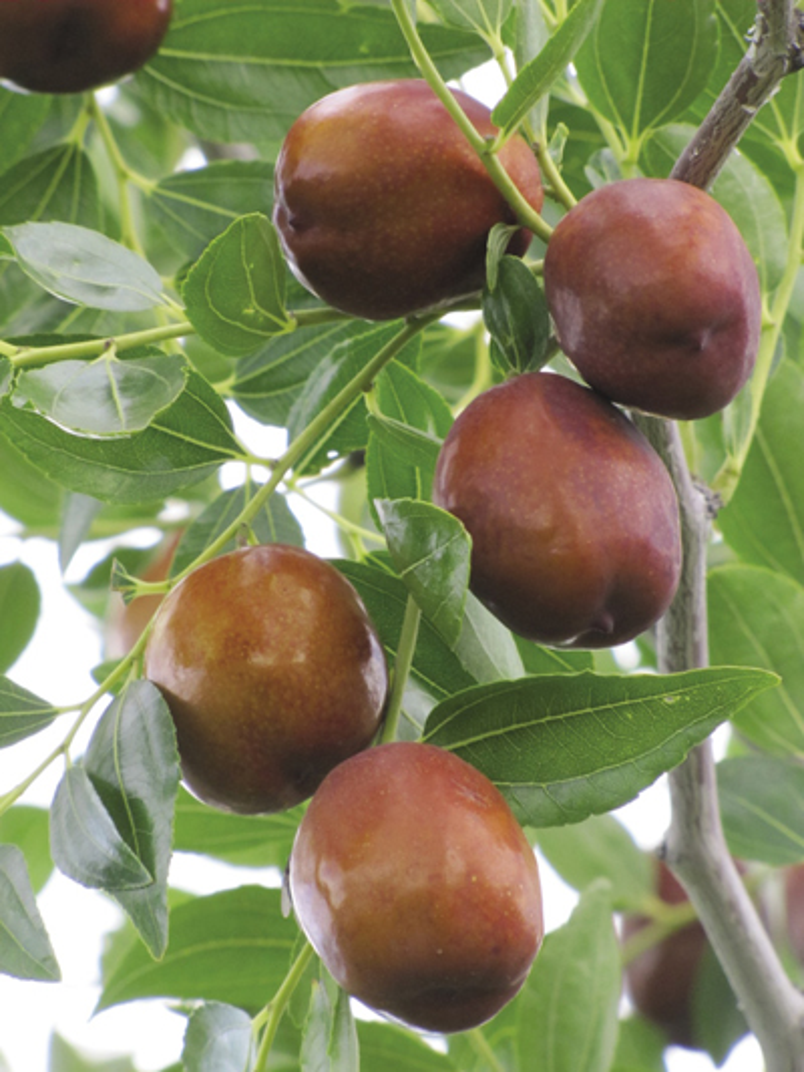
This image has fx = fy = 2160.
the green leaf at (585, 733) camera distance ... 26.7 cm
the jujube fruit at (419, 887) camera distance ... 24.3 cm
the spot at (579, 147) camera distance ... 37.6 cm
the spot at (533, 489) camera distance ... 25.6 cm
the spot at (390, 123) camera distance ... 27.1 cm
